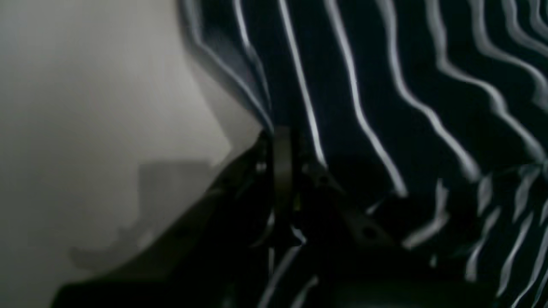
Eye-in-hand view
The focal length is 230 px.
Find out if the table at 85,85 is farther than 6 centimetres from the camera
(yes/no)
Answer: Yes.
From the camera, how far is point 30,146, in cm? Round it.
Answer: Approximately 15 centimetres.
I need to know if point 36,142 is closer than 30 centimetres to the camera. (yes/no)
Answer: Yes.
